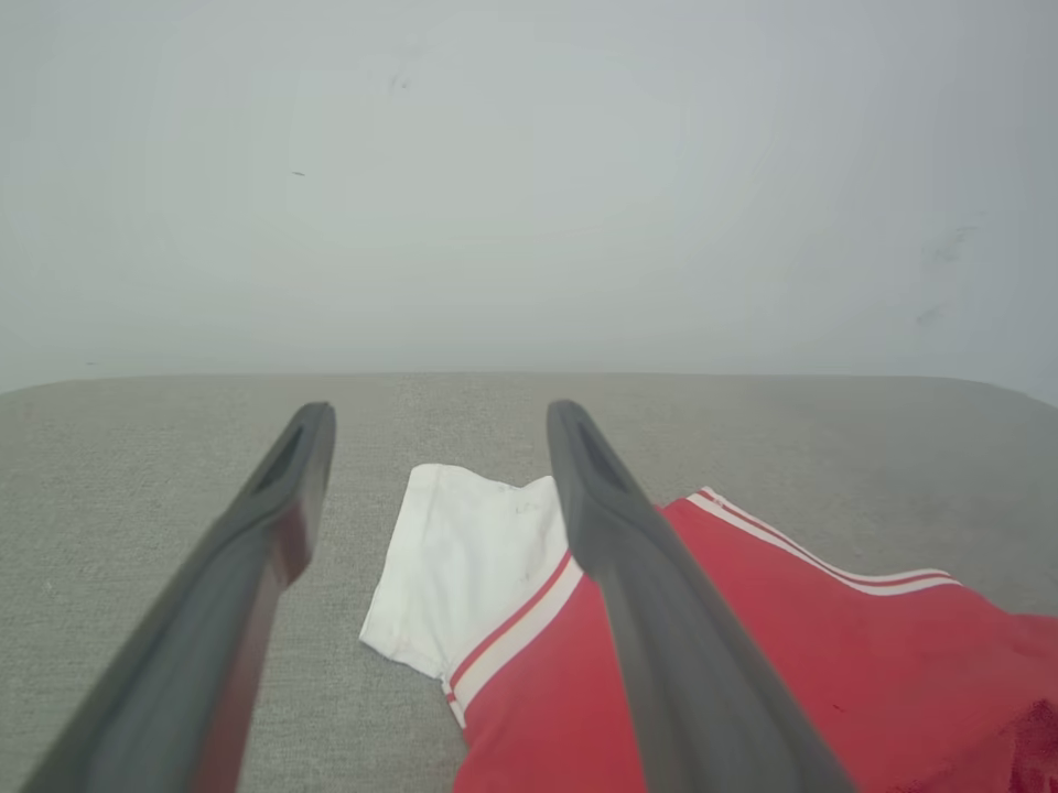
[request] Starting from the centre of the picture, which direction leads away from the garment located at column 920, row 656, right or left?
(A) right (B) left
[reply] B
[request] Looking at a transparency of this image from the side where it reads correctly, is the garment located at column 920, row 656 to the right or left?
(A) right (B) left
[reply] A
